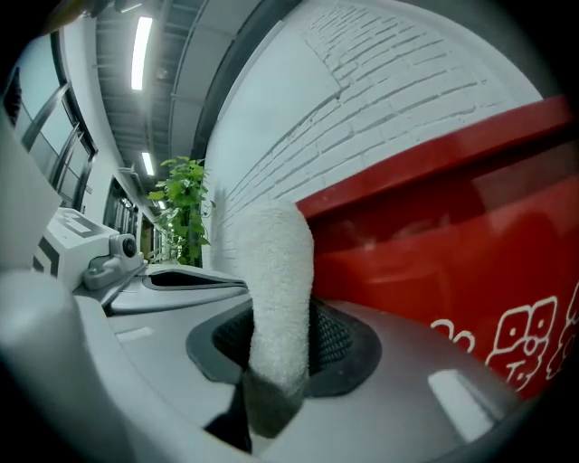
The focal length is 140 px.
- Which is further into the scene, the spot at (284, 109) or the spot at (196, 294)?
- The spot at (284, 109).
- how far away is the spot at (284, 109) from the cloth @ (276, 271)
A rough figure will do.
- 71 cm.
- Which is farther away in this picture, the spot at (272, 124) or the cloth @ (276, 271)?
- The spot at (272, 124).
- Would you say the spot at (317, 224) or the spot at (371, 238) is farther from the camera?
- The spot at (317, 224).
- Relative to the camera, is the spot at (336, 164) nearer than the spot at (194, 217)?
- Yes.
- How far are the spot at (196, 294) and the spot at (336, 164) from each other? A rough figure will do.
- 40 cm.
